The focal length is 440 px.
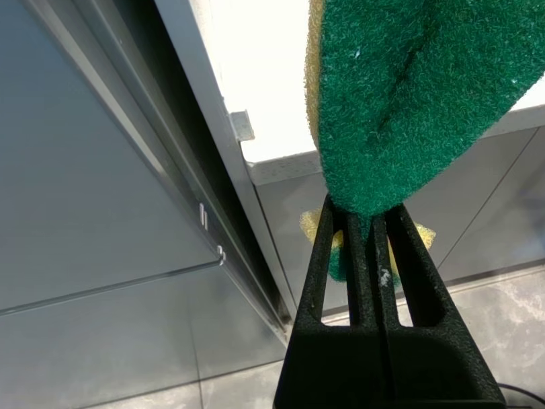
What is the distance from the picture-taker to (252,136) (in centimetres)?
38.8

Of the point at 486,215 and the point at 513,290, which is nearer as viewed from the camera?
the point at 486,215

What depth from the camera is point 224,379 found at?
3.530 ft

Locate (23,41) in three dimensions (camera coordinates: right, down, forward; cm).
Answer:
(-9.5, -6.3, 18.3)

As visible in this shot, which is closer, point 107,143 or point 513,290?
point 107,143

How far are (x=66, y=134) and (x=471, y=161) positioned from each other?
42.8 cm

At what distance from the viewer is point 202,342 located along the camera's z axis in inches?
28.47

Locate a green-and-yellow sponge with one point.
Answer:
[427,76]

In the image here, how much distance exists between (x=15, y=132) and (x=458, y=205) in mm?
562

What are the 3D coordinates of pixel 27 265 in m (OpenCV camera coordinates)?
(-0.187, 0.047, 0.361)

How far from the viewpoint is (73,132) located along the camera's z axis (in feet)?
0.769

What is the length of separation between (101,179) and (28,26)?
0.110 m

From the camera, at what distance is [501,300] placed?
3.482 feet

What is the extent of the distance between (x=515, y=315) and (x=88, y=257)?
3.424 feet

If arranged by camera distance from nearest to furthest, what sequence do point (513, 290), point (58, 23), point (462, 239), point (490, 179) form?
point (58, 23)
point (490, 179)
point (462, 239)
point (513, 290)

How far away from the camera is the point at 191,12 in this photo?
0.271 m

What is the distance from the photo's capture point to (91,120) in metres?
0.228

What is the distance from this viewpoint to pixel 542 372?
38.32 inches
